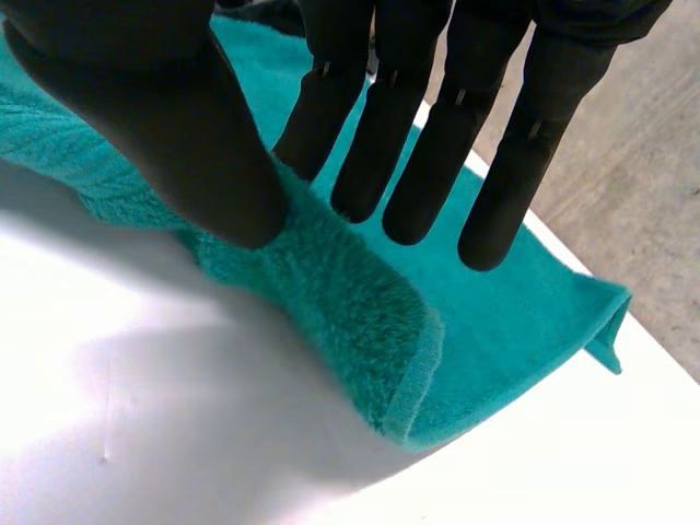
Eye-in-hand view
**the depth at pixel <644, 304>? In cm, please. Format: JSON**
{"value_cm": 54.9}

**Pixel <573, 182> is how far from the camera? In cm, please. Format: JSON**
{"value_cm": 61.1}

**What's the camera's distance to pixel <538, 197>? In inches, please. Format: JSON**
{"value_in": 25.4}

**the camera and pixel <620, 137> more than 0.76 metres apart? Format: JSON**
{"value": false}

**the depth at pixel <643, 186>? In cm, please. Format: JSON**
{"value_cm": 55.2}

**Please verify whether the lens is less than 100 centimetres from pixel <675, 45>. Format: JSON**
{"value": true}

